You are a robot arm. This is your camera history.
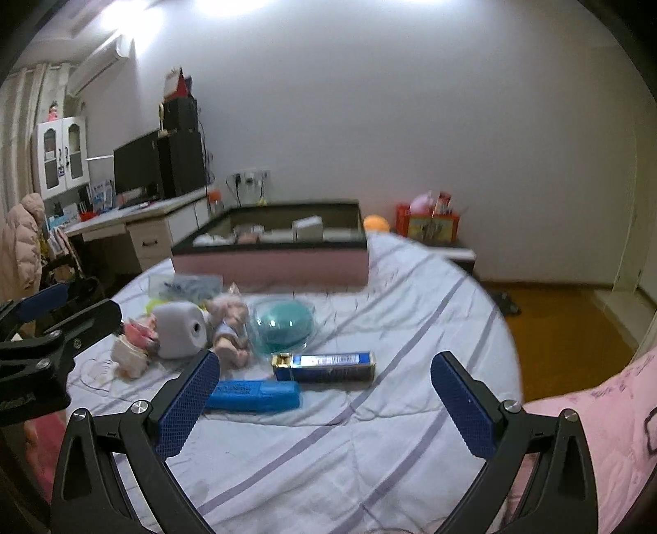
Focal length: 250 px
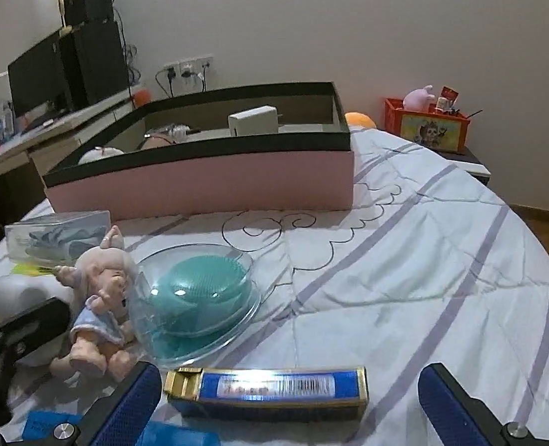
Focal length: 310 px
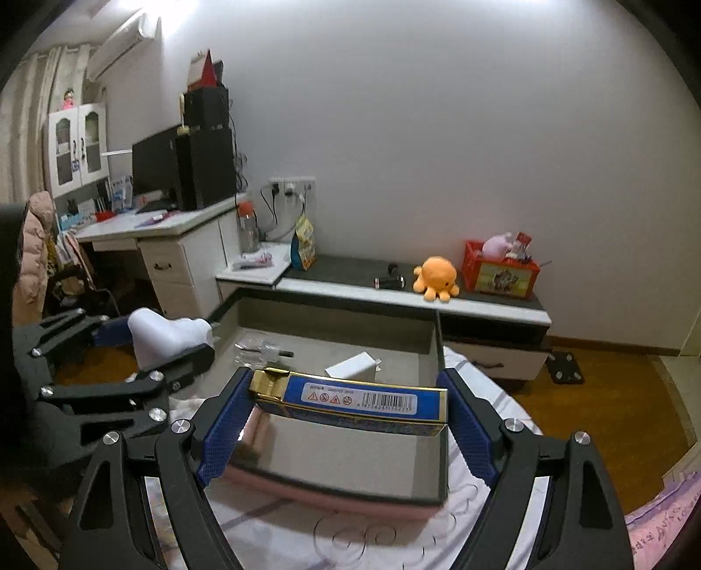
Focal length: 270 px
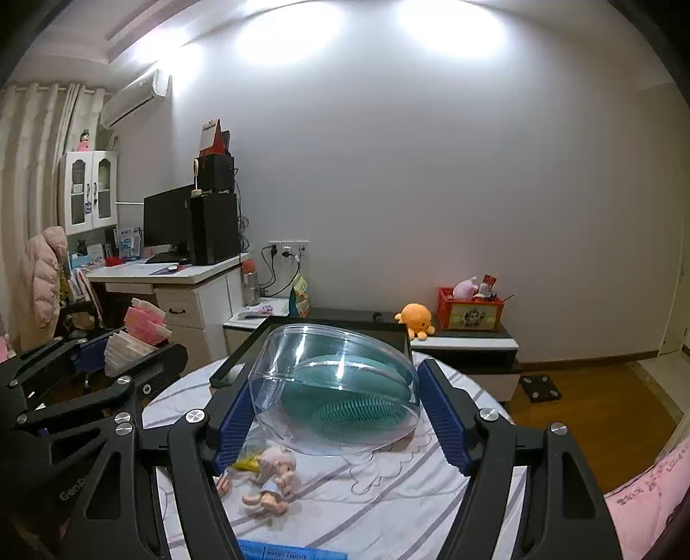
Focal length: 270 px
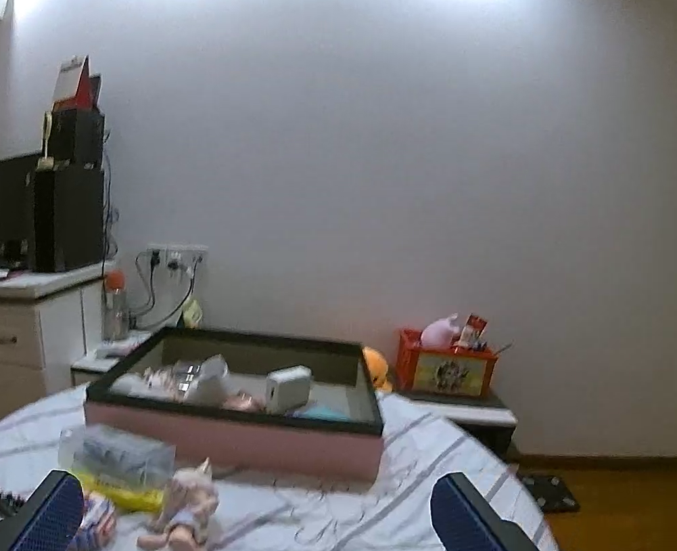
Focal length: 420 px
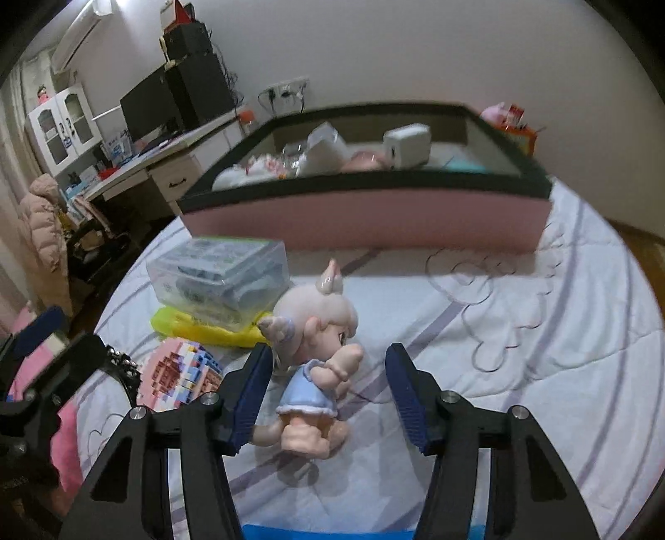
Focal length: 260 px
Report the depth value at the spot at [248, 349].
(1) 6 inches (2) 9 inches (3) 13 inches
1
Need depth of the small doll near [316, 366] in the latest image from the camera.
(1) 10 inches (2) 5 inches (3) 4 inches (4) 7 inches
3
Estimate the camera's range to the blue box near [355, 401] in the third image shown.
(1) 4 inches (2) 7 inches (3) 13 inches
1
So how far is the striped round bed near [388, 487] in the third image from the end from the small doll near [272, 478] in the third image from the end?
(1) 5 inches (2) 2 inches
1
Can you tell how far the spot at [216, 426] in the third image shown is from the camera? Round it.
3 inches
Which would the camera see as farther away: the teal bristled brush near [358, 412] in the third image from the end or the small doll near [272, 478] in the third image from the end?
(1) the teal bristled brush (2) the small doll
2
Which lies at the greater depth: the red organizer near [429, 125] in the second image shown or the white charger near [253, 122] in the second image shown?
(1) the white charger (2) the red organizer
2
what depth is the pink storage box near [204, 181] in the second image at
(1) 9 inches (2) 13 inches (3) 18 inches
1
